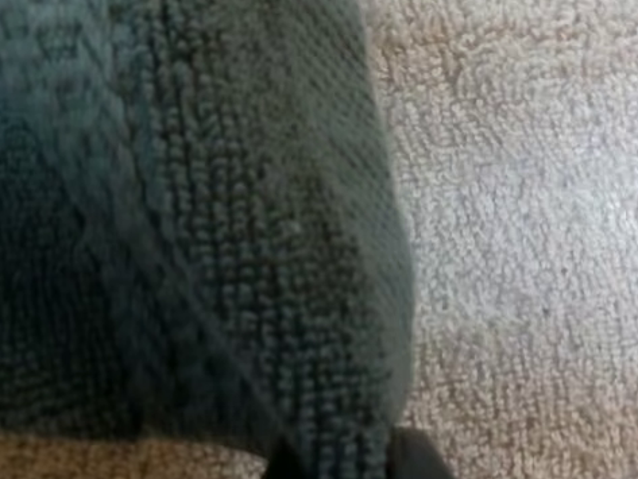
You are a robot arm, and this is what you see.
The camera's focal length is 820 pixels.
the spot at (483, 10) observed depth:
16.4 cm
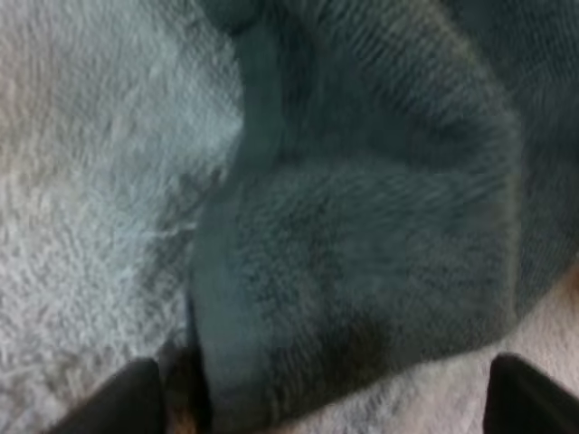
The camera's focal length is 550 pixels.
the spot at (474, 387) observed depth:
15.3 cm
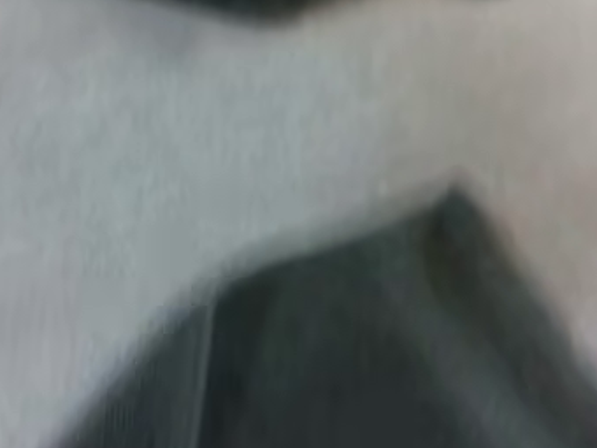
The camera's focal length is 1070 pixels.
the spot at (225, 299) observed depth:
31.0 cm
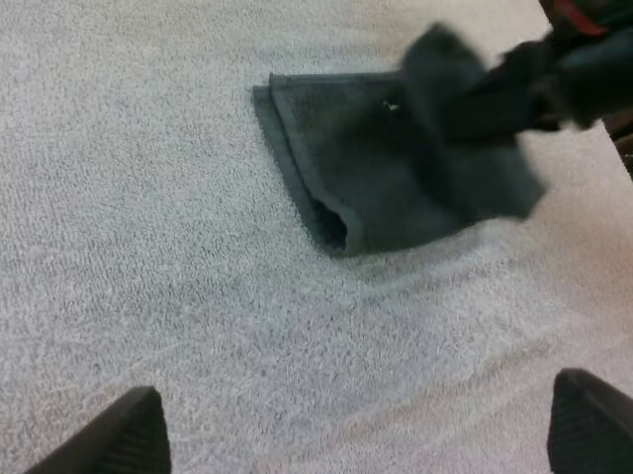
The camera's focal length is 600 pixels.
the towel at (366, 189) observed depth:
39.2 cm
